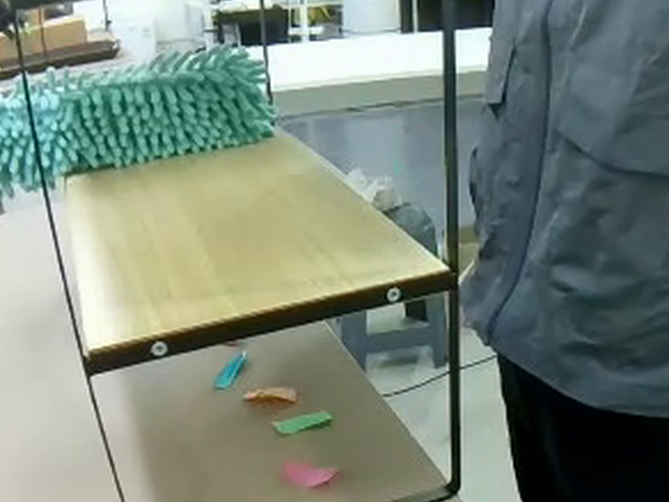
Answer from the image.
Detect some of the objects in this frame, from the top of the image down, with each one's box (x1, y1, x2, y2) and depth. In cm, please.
1. gray plastic stool: [337, 204, 449, 369], 245.1 cm
2. pink paper scrap: [282, 461, 339, 488], 55.6 cm

